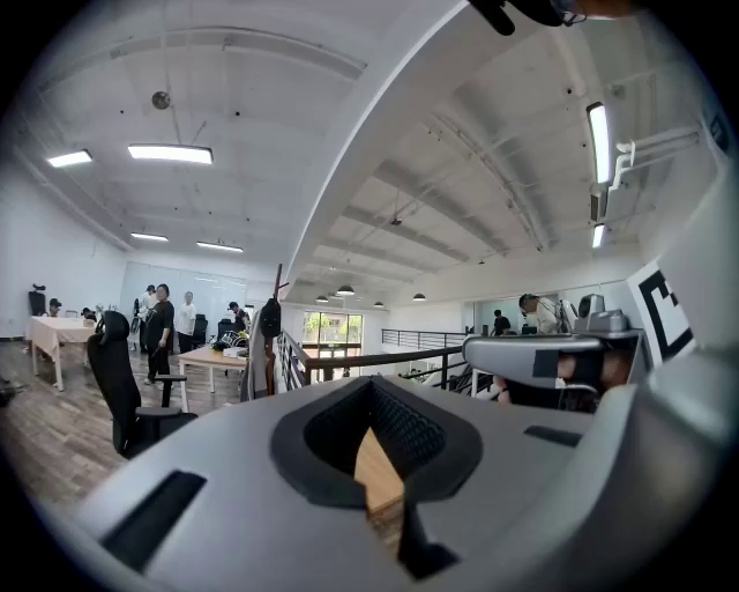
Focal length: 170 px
- How far does point column 392, row 222 lie from the point of view of this shot?
- The camera is 256 centimetres from point column 392, row 222.
- Is point column 510, row 226 more in the foreground than point column 342, row 327? True or false?
- True
- Camera-wise, point column 453, row 232 or point column 291, row 355, which is closer?
- Point column 291, row 355, it seems.
- Quick check: how far is point column 216, row 264 from point column 453, row 232?
- Estimated: 655 centimetres.
- From the viewpoint of this shot, is point column 216, row 264 under 800 centimetres away? True or false?
- True
- Give me the range from the camera to point column 527, row 279.
- 436 centimetres or so.
